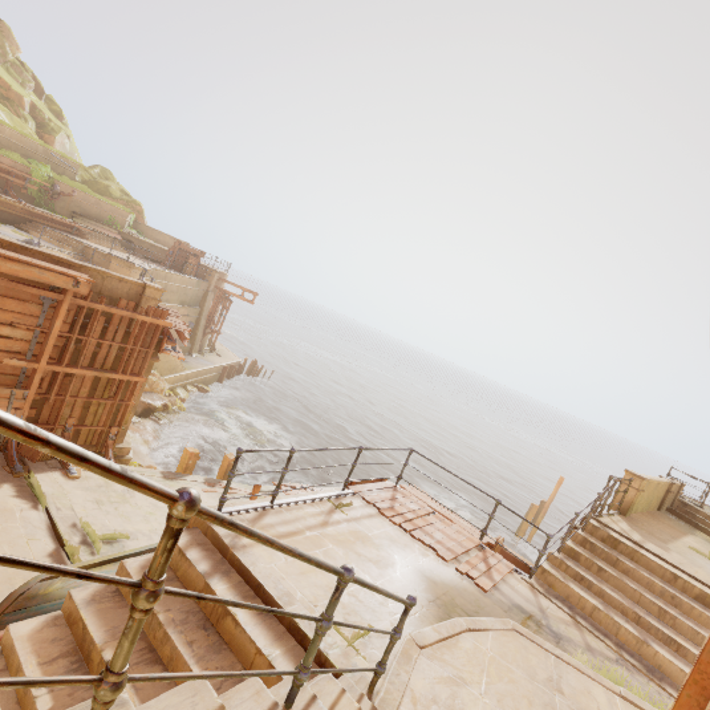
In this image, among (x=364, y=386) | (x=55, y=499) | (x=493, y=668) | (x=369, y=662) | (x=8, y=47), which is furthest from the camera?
(x=364, y=386)

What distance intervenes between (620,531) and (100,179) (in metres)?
42.7

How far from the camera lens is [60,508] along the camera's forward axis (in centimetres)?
999

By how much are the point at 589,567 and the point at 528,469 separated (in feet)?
194

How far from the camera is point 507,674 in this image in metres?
4.86

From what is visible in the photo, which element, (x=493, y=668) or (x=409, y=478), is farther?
(x=409, y=478)

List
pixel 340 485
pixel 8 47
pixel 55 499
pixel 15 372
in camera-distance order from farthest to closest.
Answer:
pixel 8 47
pixel 340 485
pixel 15 372
pixel 55 499

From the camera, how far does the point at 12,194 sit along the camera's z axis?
24077 mm

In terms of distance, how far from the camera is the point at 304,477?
26.4 meters

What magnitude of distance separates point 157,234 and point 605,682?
1567 inches

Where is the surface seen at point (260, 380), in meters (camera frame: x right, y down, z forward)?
(-9.46, 2.61, 43.64)

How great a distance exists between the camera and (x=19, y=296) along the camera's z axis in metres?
10.5

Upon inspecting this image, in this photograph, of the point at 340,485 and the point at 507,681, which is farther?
the point at 340,485

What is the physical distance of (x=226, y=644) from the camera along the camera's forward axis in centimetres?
457

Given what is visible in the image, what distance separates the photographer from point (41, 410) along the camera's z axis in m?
11.8

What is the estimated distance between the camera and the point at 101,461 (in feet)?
3.97

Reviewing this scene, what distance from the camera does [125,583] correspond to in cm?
143

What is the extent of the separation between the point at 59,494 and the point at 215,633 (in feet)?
26.4

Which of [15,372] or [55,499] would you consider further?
[15,372]

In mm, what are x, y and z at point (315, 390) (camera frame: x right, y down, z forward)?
(-4847, 4539, 53433)

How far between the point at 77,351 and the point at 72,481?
346 centimetres

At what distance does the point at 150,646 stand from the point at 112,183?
40.8m

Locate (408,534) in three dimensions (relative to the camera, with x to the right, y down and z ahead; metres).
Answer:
(1.00, 3.32, 7.81)
